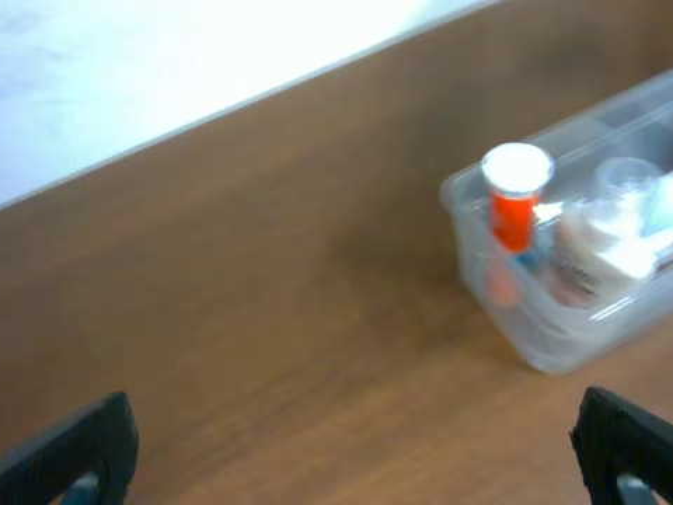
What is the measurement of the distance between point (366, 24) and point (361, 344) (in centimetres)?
46.1

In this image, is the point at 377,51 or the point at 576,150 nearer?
the point at 576,150

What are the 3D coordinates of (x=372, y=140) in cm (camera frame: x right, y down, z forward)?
(4.1, -12.5, 51.1)

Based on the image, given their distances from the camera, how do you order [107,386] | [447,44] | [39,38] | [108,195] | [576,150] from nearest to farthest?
[576,150] < [107,386] < [39,38] < [108,195] < [447,44]

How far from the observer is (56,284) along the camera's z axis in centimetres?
47.5

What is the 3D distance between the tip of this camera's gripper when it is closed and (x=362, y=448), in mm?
241

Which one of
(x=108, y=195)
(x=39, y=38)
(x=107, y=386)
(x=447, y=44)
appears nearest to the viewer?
(x=107, y=386)

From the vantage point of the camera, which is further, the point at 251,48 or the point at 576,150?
the point at 251,48

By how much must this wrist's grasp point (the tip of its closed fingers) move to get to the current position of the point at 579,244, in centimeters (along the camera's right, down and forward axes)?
(13.9, -3.9, 16.4)

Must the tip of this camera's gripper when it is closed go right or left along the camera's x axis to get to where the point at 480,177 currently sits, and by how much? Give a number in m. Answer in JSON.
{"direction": "right", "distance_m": 0.095}

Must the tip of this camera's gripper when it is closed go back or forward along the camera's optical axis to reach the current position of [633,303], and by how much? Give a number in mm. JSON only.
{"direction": "forward", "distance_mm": 144}

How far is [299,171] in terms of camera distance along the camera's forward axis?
1.653ft

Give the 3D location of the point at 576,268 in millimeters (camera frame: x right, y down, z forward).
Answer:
(147, 10, 270)

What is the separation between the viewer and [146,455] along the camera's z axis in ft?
1.131

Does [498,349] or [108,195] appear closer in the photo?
[498,349]

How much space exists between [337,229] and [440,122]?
0.595 feet

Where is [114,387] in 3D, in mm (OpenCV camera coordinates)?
(-184, 112, 386)

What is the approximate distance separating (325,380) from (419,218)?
175 mm

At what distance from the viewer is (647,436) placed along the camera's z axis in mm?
70

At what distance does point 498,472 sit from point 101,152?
563 mm

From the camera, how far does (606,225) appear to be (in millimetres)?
244

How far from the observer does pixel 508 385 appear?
317 millimetres

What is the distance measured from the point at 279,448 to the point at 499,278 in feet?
0.640

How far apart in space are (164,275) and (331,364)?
19.9cm

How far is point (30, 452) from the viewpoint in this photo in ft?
0.232

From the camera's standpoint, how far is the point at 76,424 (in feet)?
0.262

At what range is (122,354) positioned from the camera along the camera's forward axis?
15.94 inches
